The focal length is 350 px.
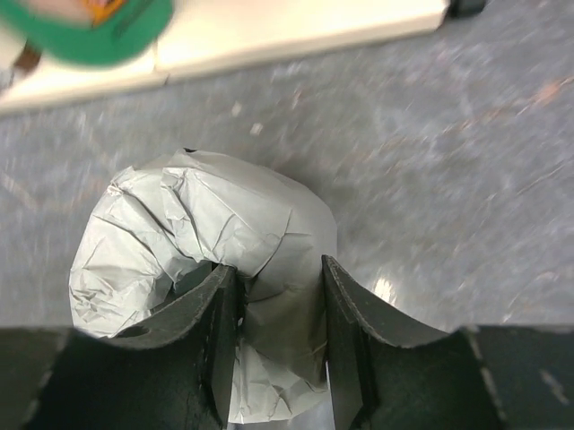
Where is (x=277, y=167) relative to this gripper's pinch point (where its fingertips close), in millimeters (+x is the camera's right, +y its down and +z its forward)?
(-5, -61, 140)

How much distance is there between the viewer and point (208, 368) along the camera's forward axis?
0.082m

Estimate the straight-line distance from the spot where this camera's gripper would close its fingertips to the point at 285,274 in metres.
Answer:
0.016

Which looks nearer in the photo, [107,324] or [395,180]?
[107,324]

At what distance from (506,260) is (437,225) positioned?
0.056m

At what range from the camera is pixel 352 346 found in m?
0.077

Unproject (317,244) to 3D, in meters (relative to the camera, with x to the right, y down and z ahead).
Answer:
(0.012, 0.011, 0.138)

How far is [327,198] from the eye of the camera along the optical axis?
28.1cm

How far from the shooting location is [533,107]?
0.269 metres

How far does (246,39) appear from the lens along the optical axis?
10.87 inches

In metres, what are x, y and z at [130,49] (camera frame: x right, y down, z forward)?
(-0.122, -0.131, 0.273)

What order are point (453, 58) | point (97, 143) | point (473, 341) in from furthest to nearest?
point (97, 143) > point (453, 58) > point (473, 341)

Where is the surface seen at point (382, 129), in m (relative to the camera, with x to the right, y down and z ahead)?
(0.078, -0.070, 0.281)

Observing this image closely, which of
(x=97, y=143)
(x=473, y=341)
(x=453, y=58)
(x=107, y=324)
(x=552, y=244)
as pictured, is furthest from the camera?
(x=97, y=143)

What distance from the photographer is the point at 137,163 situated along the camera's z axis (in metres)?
0.304

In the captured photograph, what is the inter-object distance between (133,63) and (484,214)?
0.999 feet

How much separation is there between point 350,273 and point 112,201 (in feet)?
0.604

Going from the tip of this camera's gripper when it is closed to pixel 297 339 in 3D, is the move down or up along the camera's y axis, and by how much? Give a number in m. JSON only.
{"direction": "down", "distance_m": 0.026}

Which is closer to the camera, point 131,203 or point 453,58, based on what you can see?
point 131,203

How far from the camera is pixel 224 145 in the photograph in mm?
296

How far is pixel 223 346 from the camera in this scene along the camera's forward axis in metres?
0.100

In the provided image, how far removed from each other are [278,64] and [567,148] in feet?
0.774

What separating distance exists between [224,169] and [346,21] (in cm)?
19.5

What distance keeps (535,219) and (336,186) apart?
15.0 cm

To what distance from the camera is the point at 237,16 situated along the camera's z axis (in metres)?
0.279

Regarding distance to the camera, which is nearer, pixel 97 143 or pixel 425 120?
pixel 425 120

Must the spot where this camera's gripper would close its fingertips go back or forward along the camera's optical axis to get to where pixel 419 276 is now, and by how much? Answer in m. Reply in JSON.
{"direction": "forward", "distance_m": 0.116}
